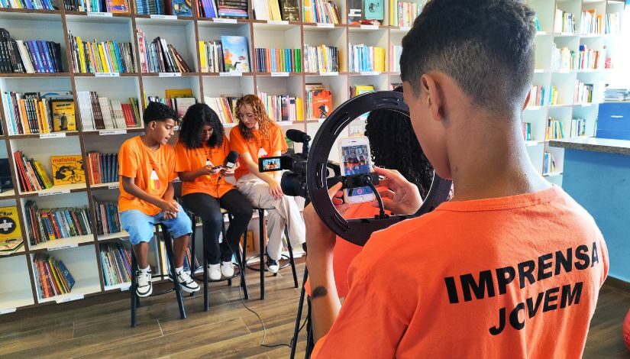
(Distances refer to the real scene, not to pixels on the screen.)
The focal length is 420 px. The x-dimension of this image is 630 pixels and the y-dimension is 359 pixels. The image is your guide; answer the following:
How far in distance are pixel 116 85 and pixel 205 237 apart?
1.35 metres

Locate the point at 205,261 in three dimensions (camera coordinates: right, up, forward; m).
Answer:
(-0.73, -0.55, 2.78)

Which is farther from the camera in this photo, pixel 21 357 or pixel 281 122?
pixel 281 122

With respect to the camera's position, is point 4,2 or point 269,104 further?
point 269,104

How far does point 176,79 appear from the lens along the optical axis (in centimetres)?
329

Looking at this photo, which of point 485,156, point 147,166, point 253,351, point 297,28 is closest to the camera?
point 485,156

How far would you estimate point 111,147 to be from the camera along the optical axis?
3.14 metres

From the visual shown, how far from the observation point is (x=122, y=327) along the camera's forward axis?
2.60m

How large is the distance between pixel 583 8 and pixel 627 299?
141 inches

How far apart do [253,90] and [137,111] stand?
2.87 ft

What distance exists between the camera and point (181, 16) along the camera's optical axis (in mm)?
2924

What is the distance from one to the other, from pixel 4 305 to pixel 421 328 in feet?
10.8

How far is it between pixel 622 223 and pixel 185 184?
117 inches

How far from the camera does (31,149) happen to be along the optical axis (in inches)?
117

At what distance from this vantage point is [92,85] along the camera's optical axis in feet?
9.99

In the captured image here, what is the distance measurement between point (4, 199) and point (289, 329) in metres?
2.06

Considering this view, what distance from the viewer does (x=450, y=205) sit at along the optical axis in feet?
1.66

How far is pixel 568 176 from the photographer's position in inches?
118

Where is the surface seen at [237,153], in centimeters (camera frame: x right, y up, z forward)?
(-54, 18, 291)

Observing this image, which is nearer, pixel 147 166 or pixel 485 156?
pixel 485 156

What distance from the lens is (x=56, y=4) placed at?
272 centimetres

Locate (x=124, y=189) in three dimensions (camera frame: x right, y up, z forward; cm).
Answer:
(-121, -6, 265)

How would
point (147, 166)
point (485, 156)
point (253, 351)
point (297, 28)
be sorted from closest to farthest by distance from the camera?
point (485, 156) → point (253, 351) → point (147, 166) → point (297, 28)
